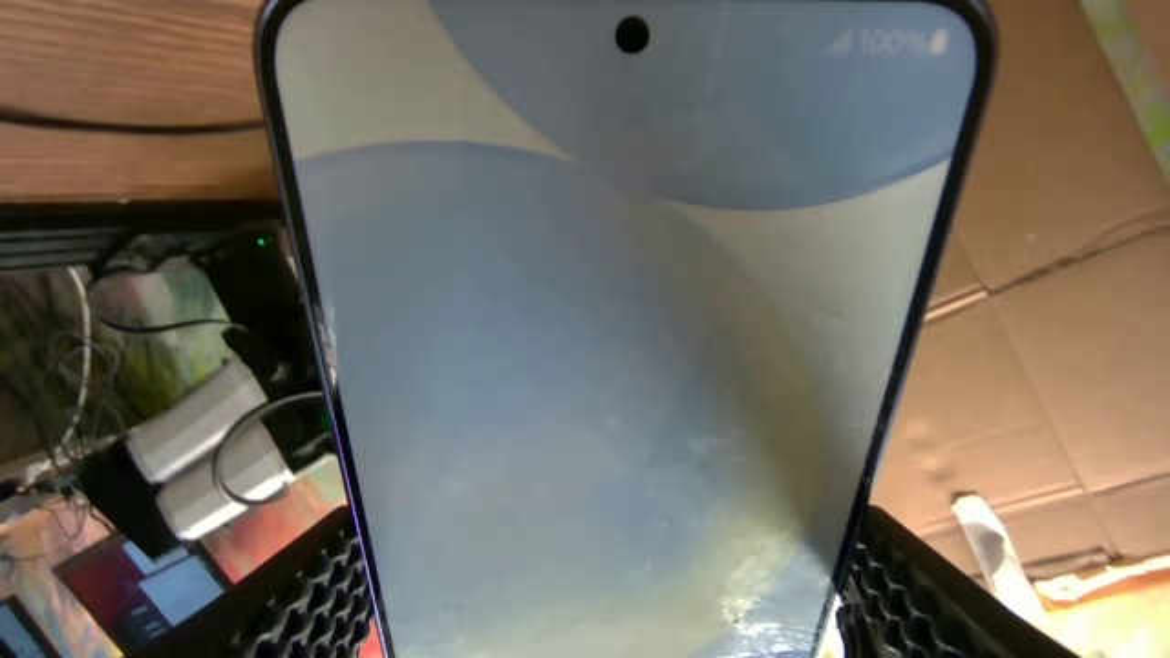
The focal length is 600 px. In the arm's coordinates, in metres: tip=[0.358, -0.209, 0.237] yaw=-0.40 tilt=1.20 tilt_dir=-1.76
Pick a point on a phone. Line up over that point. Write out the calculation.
Phone: at (618, 191)
Going straight down, the gripper lands at: (581, 540)
Gap right in the picture: about 0.027 m
Gap up in the picture: about 0.030 m
Picture right, in the arm's axes = (cos(yaw), sin(yaw)) = (cos(-0.40), sin(-0.40)) = (0.921, -0.389)
Picture up, in the arm's axes = (-sin(yaw), cos(yaw)) = (0.389, 0.921)
Move = gap right * picture right + gap up * picture up = 0.027 * (0.921, -0.389) + 0.030 * (0.389, 0.921) = (0.037, 0.017) m
Goal = tip + move = (0.358, -0.209) + (0.037, 0.017) = (0.395, -0.192) m
Distance to move = sqrt(0.037^2 + 0.017^2) = 0.041 m
Already lined up (within 0.02 m)? 0.041 >= 0.02, so no
